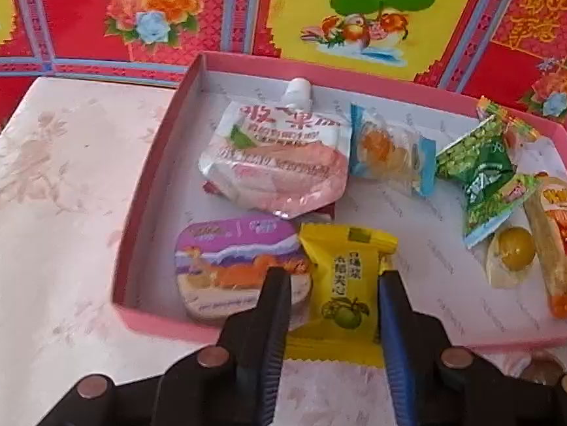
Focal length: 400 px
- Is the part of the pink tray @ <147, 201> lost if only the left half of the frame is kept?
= no
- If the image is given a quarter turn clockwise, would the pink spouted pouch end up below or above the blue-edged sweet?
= above
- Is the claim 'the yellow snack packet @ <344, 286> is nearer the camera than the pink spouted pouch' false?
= no
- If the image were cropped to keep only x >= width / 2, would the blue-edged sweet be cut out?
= no
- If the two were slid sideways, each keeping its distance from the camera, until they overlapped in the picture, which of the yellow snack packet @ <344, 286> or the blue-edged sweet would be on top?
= the yellow snack packet
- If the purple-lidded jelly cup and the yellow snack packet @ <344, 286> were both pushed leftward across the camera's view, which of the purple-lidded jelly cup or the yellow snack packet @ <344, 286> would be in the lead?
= the purple-lidded jelly cup
